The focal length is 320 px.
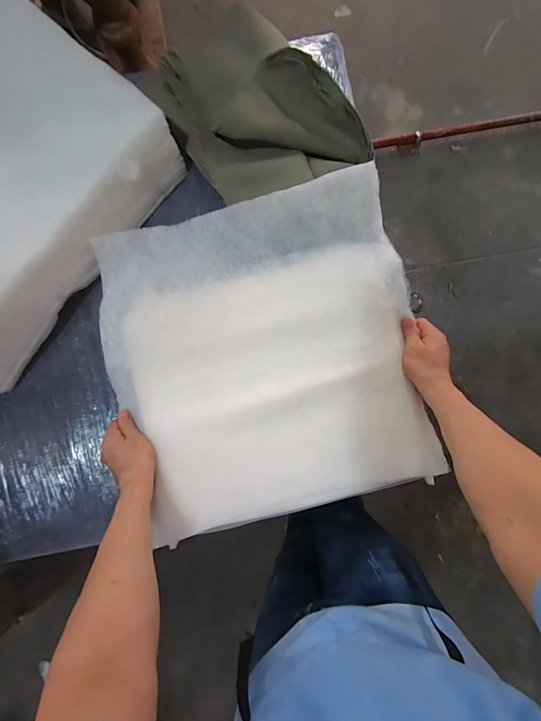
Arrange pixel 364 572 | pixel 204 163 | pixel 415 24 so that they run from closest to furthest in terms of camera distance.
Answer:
pixel 364 572, pixel 204 163, pixel 415 24

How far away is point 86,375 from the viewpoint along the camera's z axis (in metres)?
0.609

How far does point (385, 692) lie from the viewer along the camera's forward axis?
272mm

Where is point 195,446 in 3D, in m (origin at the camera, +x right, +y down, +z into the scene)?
(-0.125, 0.145, 0.539)

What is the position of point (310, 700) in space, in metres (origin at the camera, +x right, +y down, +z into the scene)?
(0.037, 0.310, 0.294)

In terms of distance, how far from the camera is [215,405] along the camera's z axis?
54.6cm

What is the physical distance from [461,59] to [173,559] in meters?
2.342

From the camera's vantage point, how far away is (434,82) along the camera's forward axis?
1310mm

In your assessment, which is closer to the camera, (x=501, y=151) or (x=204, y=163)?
(x=204, y=163)

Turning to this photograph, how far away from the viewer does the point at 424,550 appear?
120.7cm

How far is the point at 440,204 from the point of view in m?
1.280

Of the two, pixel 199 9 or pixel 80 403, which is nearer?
pixel 80 403

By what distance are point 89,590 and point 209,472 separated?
211 mm

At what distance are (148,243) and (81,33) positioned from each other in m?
1.335

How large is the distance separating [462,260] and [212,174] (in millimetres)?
1108

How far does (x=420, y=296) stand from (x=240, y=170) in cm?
94.5

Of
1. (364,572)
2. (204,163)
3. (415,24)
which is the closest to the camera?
(364,572)

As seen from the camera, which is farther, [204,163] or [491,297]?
[491,297]

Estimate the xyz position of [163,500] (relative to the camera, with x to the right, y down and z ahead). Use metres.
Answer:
(-0.175, 0.230, 0.528)

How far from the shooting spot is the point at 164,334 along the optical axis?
53.8 centimetres

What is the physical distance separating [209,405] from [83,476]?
290mm

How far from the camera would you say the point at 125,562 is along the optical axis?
39.2cm

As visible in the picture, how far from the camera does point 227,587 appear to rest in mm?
1279
